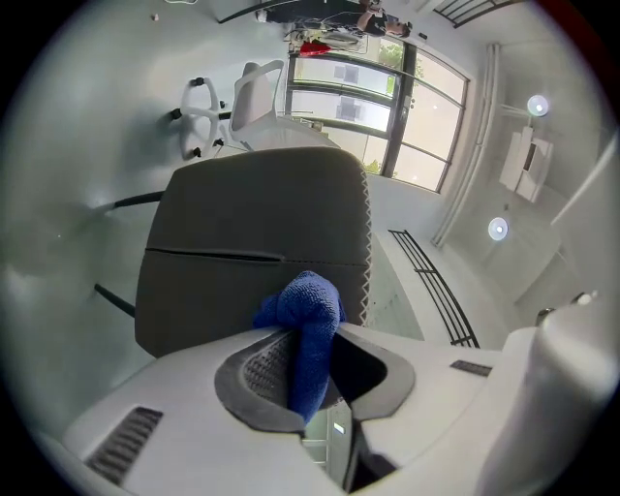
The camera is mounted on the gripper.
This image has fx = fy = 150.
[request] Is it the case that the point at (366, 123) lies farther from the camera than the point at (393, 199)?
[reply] no
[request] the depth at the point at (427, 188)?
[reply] 3.20 m
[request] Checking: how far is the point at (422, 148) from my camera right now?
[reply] 2.64 m
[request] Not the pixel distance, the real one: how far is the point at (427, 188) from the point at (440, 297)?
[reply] 2.94 m
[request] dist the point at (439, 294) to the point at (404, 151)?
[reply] 3.26 m
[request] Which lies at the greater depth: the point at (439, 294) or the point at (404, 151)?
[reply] the point at (404, 151)
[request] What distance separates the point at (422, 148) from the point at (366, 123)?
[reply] 1.56 m
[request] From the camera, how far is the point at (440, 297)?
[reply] 2.07 m
